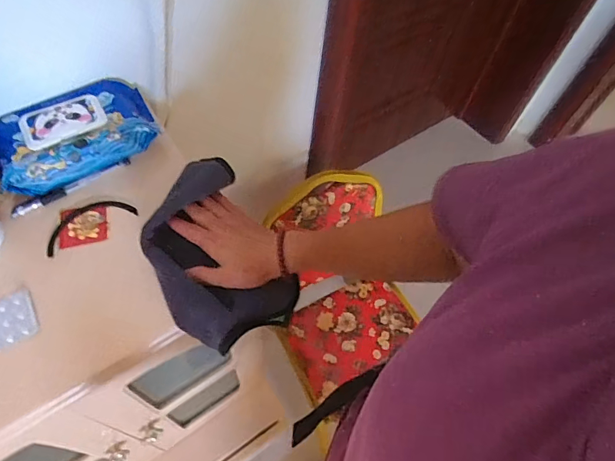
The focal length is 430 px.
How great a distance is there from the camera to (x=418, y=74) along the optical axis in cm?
136.7

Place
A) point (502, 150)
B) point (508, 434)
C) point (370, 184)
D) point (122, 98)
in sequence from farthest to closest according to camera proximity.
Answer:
point (502, 150)
point (370, 184)
point (122, 98)
point (508, 434)

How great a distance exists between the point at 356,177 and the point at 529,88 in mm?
956

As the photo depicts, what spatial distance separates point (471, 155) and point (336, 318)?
1.091 m

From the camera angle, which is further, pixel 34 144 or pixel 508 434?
pixel 34 144

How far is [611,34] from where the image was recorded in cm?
121.5

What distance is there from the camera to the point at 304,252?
0.460 meters

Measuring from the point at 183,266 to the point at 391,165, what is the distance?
1563 mm

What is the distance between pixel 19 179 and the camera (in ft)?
1.548

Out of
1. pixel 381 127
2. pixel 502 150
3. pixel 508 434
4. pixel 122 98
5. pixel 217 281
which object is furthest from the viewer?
pixel 502 150

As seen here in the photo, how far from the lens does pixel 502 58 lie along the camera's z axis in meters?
1.412

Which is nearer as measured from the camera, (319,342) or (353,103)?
(319,342)

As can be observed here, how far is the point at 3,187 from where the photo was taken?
0.478 meters

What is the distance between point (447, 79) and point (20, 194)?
1368 mm

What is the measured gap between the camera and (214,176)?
20.13 inches

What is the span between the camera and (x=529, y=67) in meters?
1.439

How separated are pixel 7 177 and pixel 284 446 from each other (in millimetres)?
1013

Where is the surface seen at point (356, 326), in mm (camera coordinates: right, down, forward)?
(116, 227, 1063)

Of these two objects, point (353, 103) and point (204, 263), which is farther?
point (353, 103)

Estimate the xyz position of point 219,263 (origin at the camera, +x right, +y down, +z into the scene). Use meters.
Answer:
(-0.094, 0.035, 0.460)

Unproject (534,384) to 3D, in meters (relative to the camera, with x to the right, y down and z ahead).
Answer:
(0.103, 0.069, 0.209)

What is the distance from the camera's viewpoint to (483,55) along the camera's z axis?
1362 mm

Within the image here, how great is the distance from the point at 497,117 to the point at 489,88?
162 mm
